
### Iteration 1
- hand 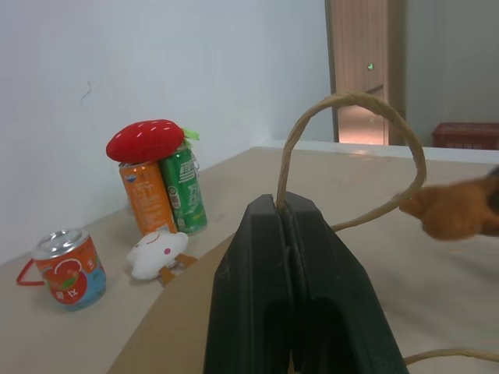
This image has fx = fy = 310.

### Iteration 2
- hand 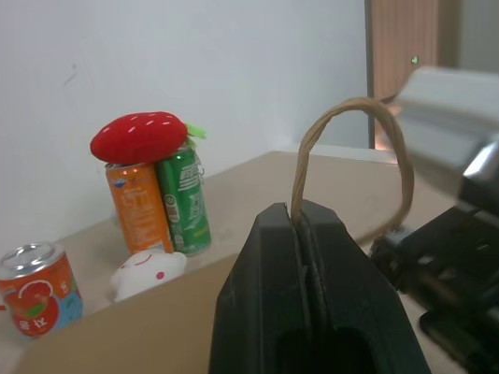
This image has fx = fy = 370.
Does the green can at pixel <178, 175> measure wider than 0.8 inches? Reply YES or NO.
YES
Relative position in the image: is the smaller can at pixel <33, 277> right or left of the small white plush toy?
left
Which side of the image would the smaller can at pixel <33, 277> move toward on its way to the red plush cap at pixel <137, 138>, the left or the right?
right
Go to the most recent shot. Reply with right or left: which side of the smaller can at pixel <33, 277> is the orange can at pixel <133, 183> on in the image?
right
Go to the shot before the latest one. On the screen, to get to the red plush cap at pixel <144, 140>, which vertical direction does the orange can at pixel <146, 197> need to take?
up
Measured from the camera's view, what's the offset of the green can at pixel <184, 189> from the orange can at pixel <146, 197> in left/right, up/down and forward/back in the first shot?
2.0 inches right, 0.5 inches up, 1.2 inches forward
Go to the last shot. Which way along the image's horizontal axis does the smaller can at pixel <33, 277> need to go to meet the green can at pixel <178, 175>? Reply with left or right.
right
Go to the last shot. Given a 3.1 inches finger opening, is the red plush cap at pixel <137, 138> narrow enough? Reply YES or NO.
YES
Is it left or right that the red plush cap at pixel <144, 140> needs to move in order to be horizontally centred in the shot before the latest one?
right
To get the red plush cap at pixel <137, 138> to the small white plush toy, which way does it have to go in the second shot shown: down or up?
down
